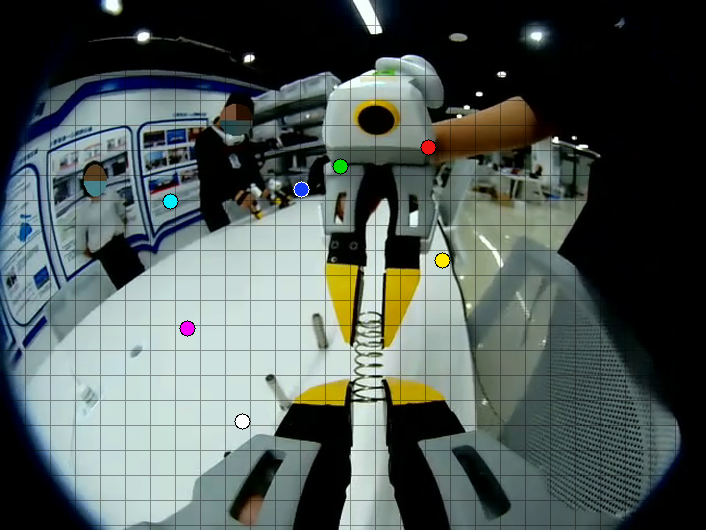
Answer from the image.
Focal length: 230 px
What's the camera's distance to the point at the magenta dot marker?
14.6 inches.
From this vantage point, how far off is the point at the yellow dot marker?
21.7 inches.
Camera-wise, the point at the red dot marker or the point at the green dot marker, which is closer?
The point at the red dot marker.
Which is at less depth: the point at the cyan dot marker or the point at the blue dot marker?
The point at the cyan dot marker.
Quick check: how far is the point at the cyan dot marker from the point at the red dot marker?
97.2 inches.
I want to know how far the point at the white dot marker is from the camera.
8.3 inches.
